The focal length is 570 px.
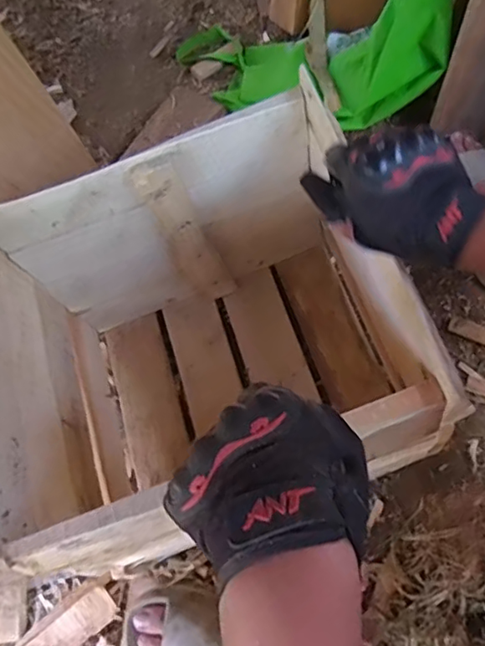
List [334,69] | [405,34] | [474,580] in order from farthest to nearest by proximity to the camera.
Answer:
[334,69]
[405,34]
[474,580]

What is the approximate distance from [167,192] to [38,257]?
204 millimetres

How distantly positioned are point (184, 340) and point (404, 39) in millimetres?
610

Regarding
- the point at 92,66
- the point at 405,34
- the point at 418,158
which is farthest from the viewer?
the point at 92,66

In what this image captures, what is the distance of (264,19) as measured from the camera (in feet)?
3.922

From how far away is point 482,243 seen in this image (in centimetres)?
41.3

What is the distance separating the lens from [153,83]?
1.167 metres

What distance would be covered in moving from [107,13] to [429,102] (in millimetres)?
804

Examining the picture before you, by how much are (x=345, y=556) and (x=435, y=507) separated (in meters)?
0.525

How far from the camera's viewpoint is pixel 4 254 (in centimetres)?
71.5

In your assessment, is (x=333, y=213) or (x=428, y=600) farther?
(x=428, y=600)

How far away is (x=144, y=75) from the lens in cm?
118.0

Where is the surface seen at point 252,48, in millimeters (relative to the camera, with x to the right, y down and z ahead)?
(20, -578, 1150)

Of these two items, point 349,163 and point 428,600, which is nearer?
point 349,163

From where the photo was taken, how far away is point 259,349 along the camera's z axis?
0.897m

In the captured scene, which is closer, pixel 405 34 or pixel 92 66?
pixel 405 34

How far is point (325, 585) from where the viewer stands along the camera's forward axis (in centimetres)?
24.7

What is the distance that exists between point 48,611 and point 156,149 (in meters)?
0.650

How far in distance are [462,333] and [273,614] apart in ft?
2.293

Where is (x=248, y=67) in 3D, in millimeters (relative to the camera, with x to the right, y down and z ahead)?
(13, -528, 1128)

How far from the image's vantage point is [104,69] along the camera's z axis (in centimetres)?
119.9

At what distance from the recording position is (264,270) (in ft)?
3.077

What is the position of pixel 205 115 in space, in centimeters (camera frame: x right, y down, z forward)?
(-7.0, -39.0, 103.8)
